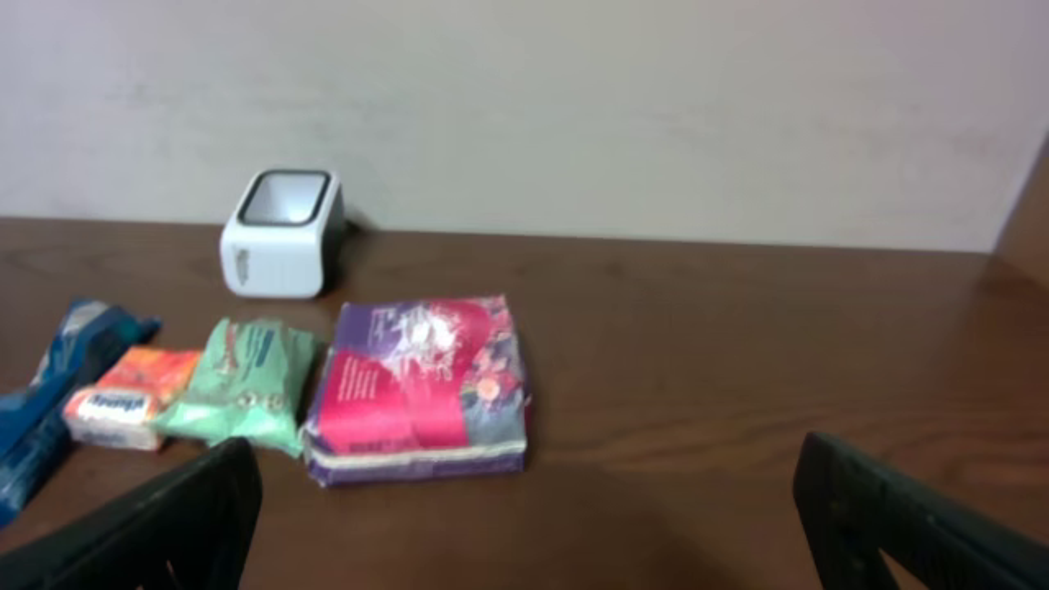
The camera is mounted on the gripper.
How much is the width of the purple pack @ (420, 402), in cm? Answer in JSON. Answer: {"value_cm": 11.3}
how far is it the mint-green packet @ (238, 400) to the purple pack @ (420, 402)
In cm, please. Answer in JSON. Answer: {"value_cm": 11.5}
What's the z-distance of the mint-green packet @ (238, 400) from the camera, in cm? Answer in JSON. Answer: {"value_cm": 31.2}
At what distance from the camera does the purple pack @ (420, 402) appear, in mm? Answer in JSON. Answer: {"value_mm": 289}
